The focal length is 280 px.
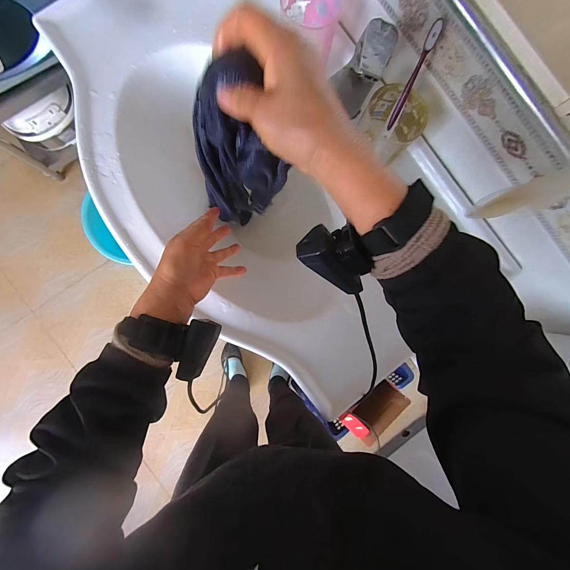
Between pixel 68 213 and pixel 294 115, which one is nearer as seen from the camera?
pixel 294 115

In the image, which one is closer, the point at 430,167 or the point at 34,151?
the point at 430,167

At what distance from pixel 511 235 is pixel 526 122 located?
0.184m

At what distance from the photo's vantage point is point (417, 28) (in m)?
0.376

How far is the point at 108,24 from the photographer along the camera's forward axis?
474 millimetres

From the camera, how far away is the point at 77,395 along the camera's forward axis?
0.262 m

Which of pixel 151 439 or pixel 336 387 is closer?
pixel 336 387

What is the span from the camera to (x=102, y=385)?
264mm

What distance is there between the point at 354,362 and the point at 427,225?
306 mm

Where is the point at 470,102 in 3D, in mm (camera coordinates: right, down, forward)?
(250, -245, 378)

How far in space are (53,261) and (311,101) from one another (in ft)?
4.878

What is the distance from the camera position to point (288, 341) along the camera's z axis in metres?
0.462

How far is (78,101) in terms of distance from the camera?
0.451m

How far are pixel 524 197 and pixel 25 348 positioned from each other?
1699 millimetres

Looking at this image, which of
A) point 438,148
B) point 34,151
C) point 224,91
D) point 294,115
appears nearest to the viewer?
point 294,115

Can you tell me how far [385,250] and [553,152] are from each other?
0.973ft

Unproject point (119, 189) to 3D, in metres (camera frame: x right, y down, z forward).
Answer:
(-0.267, -0.154, 0.454)

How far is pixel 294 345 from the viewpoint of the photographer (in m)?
0.463

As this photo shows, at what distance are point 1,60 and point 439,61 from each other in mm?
1111

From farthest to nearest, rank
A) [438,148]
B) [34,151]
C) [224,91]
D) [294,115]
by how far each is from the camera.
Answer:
[34,151] > [438,148] > [224,91] > [294,115]

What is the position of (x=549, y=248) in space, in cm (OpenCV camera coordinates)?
(39.3, -5.5, 41.7)

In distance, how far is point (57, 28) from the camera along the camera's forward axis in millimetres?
446

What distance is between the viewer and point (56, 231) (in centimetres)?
123.4
